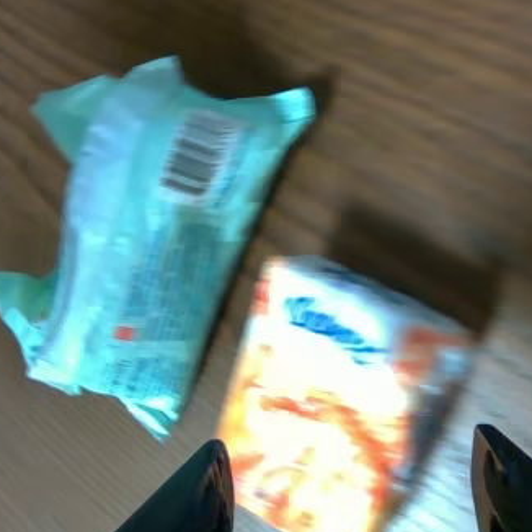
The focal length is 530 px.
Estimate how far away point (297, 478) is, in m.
0.14
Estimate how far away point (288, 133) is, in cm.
15.2
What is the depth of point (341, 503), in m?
0.13
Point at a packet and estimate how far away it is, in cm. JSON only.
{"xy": [175, 150], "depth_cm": 14.4}
